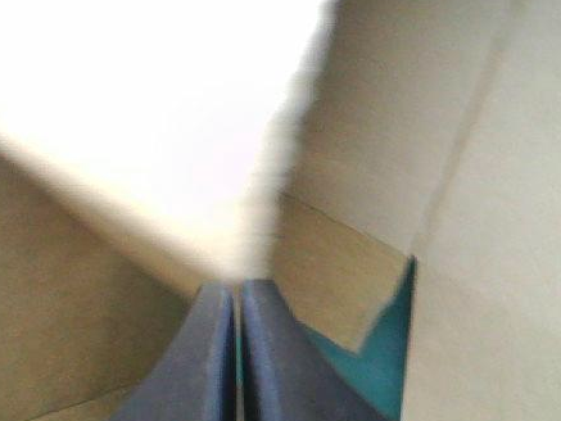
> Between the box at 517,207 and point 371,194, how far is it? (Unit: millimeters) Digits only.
71
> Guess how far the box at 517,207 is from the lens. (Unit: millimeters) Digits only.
322
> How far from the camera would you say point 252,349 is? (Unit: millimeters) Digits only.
95
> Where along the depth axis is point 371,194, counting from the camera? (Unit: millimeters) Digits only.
346
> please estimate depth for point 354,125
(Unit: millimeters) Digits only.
348
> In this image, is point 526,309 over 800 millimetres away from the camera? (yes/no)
no
